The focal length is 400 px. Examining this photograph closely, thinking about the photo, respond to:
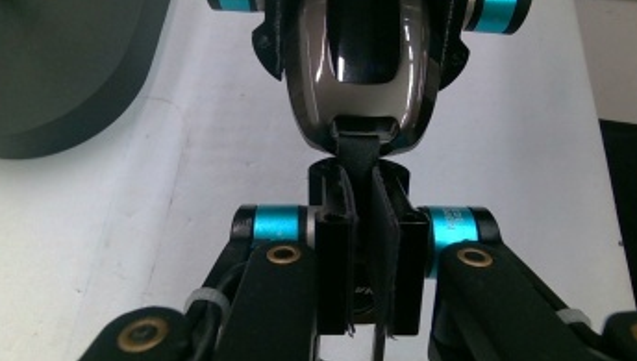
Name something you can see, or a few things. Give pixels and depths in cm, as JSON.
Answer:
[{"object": "strap", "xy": [360, 154], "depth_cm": 8.9}, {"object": "tray", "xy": [36, 52], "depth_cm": 28.4}]

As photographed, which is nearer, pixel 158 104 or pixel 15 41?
pixel 158 104

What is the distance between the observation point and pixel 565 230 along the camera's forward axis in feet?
0.76

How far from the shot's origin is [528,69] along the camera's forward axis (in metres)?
0.27

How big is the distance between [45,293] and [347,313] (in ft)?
0.71

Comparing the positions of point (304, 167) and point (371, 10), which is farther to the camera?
point (304, 167)

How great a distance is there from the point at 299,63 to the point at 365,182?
1.21 inches

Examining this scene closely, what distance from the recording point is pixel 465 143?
0.829 feet

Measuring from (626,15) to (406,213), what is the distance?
4.275 ft

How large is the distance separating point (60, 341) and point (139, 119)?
0.449ft

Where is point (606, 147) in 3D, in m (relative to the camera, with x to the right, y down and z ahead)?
(0.292, -0.034, 0.405)

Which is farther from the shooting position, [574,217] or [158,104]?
[158,104]

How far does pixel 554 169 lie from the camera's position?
0.806 feet

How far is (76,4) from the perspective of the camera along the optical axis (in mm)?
300

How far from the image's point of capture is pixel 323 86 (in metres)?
0.09

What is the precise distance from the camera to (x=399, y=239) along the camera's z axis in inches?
2.93

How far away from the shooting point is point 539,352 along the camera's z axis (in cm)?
5.1

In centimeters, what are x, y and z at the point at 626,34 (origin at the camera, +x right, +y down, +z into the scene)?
(78.1, -37.1, 100.5)
